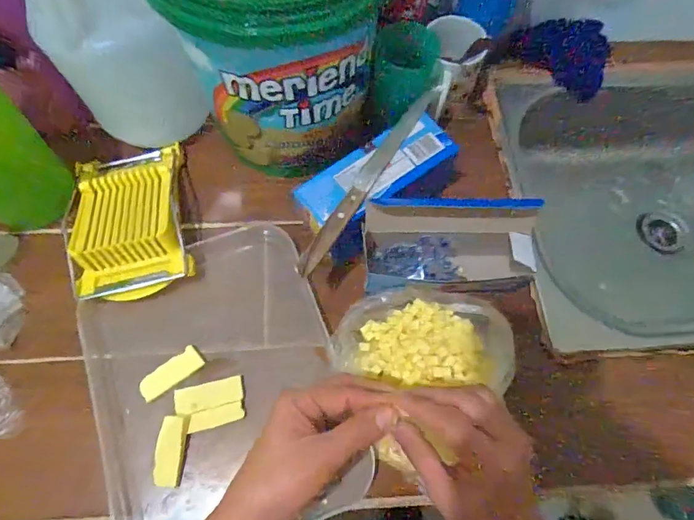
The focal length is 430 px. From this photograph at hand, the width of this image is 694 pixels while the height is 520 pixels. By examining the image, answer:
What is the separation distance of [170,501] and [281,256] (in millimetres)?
267

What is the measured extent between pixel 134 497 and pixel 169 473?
0.03 metres

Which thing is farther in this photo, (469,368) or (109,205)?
(109,205)

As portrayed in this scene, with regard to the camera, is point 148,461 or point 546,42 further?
point 546,42

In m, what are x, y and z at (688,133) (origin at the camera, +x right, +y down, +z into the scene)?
(0.542, -0.201, 0.683)

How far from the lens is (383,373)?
408 millimetres

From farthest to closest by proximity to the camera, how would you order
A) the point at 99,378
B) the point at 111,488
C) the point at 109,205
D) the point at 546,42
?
the point at 546,42 > the point at 109,205 > the point at 99,378 > the point at 111,488

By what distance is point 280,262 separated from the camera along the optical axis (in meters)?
0.51

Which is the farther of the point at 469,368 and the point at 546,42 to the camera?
the point at 546,42

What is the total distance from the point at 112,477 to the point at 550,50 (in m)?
0.79

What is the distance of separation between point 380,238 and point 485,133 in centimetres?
24.6

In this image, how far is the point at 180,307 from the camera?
1.632 ft

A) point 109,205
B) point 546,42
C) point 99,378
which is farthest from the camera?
point 546,42

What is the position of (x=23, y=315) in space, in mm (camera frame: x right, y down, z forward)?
(-359, 62, 485)

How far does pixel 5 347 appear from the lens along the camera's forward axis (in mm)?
467

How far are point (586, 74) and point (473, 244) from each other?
1.195ft

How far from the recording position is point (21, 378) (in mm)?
469

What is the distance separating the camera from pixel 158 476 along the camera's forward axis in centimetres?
41.5

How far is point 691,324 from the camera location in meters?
0.63

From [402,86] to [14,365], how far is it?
52.0cm

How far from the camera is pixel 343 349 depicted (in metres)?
0.43

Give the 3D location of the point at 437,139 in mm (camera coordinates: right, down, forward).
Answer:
(99, -133, 475)

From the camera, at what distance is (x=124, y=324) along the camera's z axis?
1.566 feet
